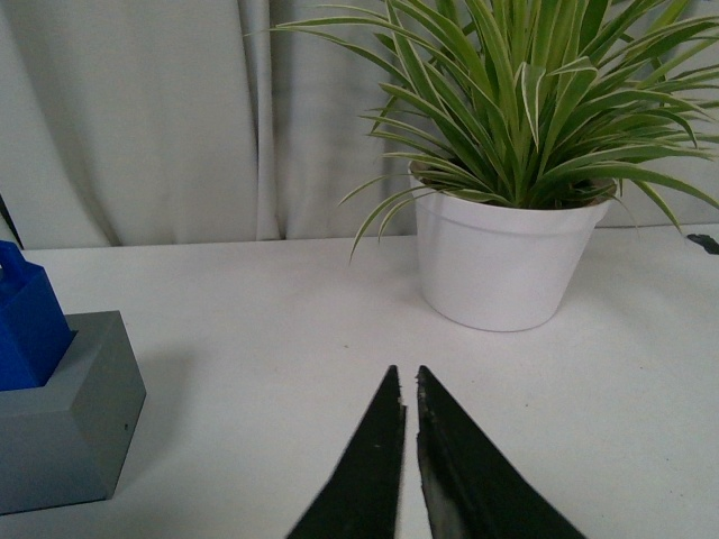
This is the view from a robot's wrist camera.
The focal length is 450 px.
Operator: Find the distance between the point at (38,356) and the camera. Use inches. Leave out the unit.
Robot: 9.8
Operator: Which sits closer to the camera, the point at (237,447) or the point at (384,299), in this frame?
Robot: point at (237,447)
Operator: Depth reading at the point at (538,230) in inches? Leave out the unit.
Robot: 13.9
Operator: Depth reading at the point at (609,303) in inches? Leave out the unit.
Robot: 18.8
Operator: Compared with the point at (569,250), is the point at (685,185) farther from the camera?
Robot: no
